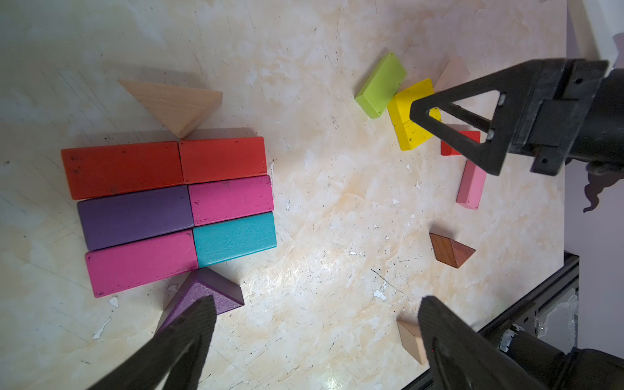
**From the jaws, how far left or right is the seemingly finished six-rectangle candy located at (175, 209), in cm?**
Just about 9.7 centimeters left.

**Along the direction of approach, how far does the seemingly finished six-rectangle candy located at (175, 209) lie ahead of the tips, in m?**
0.067 meters.

